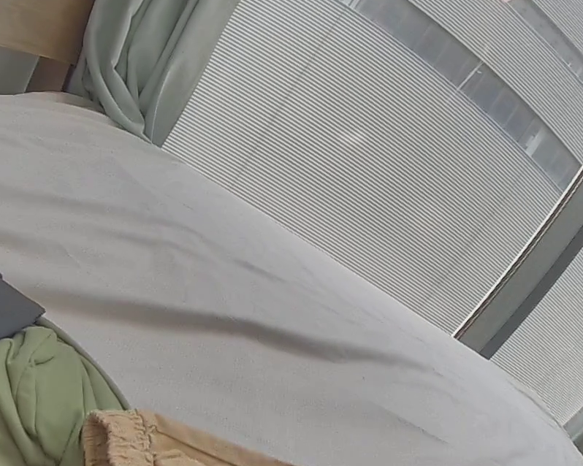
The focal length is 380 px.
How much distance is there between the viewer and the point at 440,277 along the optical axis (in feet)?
4.326

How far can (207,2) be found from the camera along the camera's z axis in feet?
2.917

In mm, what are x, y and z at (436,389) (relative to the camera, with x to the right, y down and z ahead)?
(273, 283, 641)

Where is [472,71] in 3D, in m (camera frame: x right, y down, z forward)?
(0.581, -0.532, 1.143)

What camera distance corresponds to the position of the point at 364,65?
1.122 meters

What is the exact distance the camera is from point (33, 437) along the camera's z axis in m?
0.144

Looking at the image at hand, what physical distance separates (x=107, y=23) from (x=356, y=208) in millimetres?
889

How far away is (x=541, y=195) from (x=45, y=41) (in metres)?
1.588

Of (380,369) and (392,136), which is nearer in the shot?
(380,369)

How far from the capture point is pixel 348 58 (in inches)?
43.93

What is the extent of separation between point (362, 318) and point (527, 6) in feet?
3.948

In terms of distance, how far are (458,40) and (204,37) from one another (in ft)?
2.536

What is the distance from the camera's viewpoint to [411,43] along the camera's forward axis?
1112mm

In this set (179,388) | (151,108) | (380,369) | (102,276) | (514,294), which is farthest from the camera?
(514,294)

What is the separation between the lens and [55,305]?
270mm

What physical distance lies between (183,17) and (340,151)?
1.939 feet

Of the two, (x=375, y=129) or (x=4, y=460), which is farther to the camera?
(x=375, y=129)

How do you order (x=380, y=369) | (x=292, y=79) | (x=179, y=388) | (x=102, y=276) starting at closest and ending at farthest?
(x=179, y=388) → (x=102, y=276) → (x=380, y=369) → (x=292, y=79)

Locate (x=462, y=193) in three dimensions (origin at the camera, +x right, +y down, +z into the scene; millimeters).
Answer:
(578, -146, 1245)

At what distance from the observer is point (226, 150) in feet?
3.800

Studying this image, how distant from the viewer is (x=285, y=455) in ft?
0.926

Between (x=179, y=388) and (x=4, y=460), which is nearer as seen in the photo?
(x=4, y=460)

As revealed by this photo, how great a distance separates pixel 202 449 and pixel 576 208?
1.492 metres
